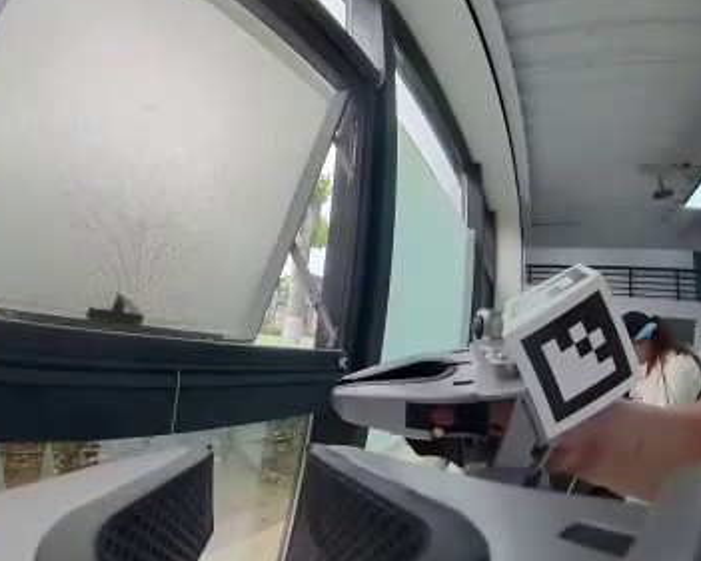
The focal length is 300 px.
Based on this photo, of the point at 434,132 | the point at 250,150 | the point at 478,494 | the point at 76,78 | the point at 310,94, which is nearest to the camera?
the point at 478,494

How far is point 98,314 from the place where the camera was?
0.45 metres

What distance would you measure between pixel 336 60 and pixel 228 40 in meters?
0.27

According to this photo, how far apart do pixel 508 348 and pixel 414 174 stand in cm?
124.5

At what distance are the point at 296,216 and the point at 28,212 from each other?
0.63 metres

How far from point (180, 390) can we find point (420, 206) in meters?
1.25

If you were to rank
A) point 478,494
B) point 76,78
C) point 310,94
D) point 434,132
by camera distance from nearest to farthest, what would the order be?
1. point 478,494
2. point 76,78
3. point 310,94
4. point 434,132

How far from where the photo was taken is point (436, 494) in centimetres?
7.2

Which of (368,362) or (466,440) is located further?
(368,362)

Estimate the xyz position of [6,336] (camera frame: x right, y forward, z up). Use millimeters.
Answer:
(-302, 154, -46)

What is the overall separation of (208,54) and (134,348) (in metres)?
0.61

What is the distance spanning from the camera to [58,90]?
31.0 centimetres

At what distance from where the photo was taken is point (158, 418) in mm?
293

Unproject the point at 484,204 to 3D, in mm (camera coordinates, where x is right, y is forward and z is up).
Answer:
(1102, 2493, 614)

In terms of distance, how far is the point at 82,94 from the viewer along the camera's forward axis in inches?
13.61

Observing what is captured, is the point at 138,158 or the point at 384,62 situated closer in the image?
the point at 138,158

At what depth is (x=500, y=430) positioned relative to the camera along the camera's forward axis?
0.18m

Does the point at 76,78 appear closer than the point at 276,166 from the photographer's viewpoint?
Yes

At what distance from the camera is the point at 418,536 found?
63 millimetres

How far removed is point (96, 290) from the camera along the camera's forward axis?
1.495ft

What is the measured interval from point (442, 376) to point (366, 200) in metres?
0.60

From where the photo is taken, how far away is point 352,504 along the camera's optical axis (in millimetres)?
82

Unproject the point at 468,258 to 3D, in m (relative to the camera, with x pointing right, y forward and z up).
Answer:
(0.870, 2.285, 0.165)
